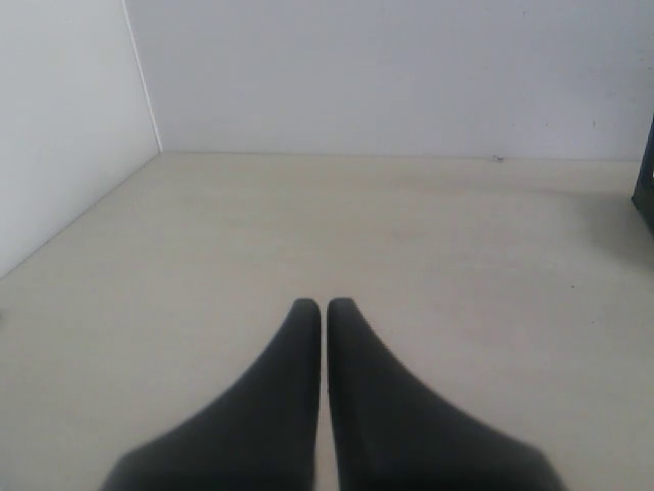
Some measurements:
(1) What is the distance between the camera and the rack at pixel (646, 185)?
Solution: About 0.517 m from the camera.
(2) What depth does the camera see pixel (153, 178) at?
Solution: 0.733 m or so.
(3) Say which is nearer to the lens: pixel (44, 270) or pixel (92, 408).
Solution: Pixel (92, 408), by the look of it.
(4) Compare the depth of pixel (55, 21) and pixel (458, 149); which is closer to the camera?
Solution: Pixel (55, 21), I think.
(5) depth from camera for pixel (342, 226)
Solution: Pixel (342, 226) sits about 0.555 m away.
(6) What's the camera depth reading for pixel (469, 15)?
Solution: Roughly 0.602 m.
